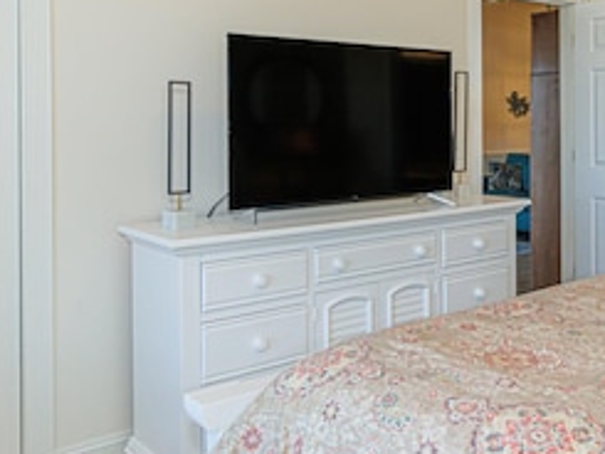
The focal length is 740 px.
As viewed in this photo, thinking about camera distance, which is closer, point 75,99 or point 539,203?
point 75,99

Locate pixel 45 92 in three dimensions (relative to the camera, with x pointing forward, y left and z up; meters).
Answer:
(2.71, 0.85, 0.48)

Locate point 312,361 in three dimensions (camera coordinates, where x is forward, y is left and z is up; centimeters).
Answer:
(151, -3, -26)

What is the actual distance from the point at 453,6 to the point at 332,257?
1600mm

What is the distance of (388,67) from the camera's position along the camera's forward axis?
3.10 m

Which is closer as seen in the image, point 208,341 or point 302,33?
point 208,341

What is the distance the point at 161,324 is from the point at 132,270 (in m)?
0.33

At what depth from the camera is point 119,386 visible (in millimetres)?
2984

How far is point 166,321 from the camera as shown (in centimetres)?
265

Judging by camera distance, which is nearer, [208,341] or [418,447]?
[418,447]

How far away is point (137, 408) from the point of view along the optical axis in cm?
292

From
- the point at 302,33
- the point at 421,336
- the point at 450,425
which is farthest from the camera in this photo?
the point at 302,33

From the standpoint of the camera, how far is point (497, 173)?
23.6ft

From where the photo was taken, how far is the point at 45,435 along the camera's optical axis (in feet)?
9.37

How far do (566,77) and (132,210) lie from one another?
2684 millimetres

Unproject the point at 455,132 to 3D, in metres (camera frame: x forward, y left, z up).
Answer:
(3.64, -0.78, 0.48)

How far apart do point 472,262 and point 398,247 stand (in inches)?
17.1

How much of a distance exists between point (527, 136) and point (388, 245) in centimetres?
527

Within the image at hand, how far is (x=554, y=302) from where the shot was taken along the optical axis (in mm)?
1834

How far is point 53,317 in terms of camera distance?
2.84 m

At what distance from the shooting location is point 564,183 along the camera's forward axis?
14.1ft

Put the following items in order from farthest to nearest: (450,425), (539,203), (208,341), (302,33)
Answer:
1. (539,203)
2. (302,33)
3. (208,341)
4. (450,425)

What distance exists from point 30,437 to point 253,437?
5.31 ft
